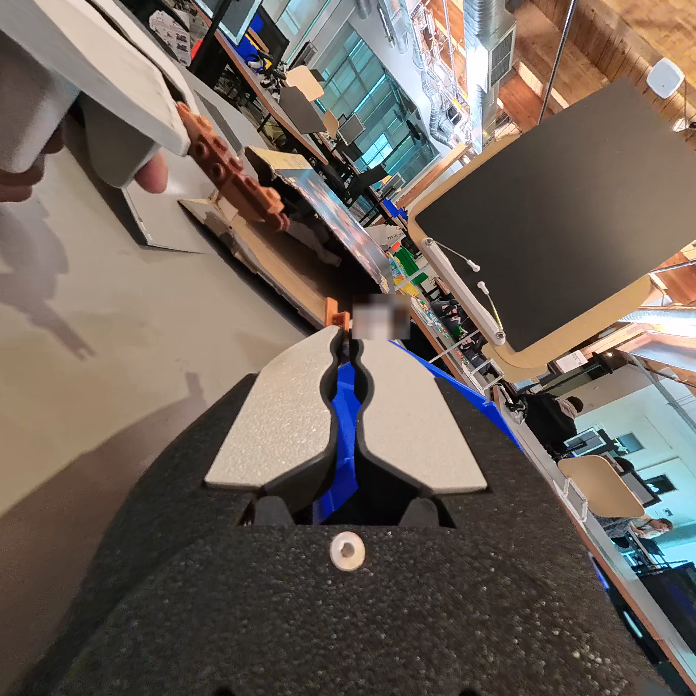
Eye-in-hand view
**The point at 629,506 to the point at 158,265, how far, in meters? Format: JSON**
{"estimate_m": 2.15}

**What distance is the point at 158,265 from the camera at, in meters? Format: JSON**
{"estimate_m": 0.23}

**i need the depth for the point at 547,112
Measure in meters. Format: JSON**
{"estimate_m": 4.22}

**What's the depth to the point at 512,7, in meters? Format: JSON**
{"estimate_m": 3.47}

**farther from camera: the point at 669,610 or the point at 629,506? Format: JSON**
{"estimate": "point at 669,610"}

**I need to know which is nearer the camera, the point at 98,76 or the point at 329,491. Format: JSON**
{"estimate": "point at 98,76"}

